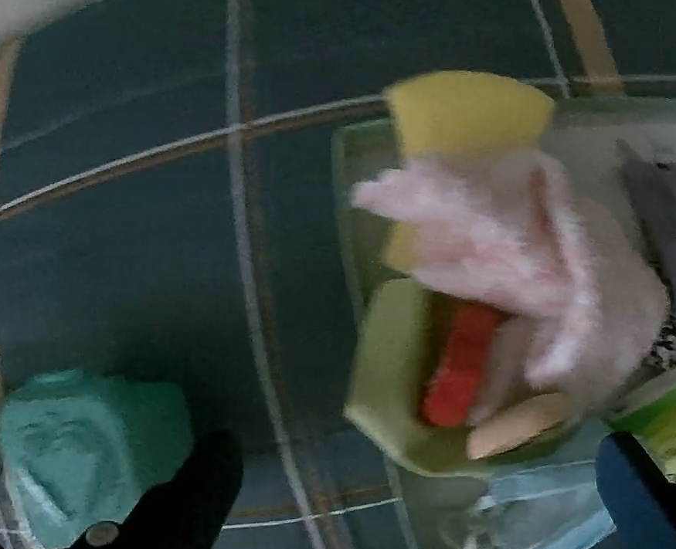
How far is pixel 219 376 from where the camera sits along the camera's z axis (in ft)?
0.806

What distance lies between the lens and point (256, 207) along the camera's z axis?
0.256 metres

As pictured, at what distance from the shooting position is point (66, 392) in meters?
0.168

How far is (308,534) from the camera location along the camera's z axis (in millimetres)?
231

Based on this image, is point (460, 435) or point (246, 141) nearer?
point (460, 435)

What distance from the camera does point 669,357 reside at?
0.670ft

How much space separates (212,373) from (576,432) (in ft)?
0.622

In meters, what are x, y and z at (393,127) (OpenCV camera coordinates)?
(0.026, -0.074, 0.231)

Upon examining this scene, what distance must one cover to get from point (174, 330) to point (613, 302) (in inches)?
8.63

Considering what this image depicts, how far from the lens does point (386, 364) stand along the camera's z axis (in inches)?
7.97

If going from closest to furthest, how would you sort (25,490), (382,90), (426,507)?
(25,490)
(426,507)
(382,90)

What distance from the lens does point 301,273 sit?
0.250 metres

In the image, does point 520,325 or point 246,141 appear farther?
point 246,141

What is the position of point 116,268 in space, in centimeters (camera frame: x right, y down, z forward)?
(-13.1, -0.5, 25.7)

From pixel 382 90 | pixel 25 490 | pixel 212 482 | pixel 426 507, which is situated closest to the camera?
pixel 212 482

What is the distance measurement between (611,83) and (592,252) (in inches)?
6.50

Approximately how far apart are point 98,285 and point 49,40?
8.31 inches

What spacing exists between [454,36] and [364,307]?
0.180 metres

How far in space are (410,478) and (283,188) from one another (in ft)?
0.554

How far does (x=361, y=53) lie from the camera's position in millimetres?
267

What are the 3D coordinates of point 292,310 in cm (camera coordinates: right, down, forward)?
(-2.4, 1.8, 24.8)

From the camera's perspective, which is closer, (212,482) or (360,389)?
(212,482)

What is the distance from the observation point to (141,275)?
10.07 inches
